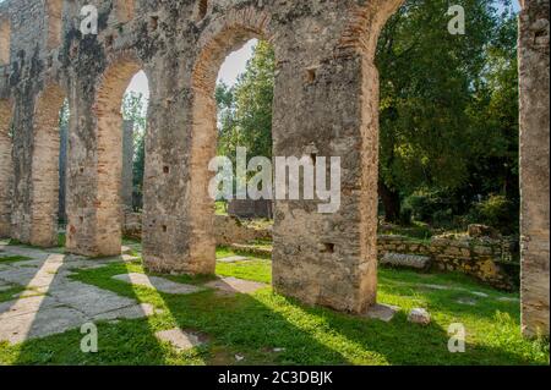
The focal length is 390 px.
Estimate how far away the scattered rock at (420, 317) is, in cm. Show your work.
Opposite edges: (407, 316), (430, 316)
Real size ≈ 29.4 cm
Size in pixels = 430 - 407 = 23 px
Depth = focal length · real size / size in pixels = 390 · 29.4 / 23 = 498.5 cm
